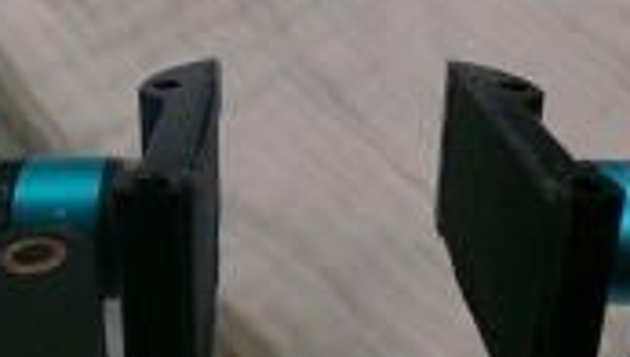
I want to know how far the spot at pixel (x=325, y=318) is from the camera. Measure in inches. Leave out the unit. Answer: 5.8
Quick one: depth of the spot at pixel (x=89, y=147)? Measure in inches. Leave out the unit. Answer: 5.7
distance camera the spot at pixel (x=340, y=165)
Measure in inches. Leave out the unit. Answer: 6.6
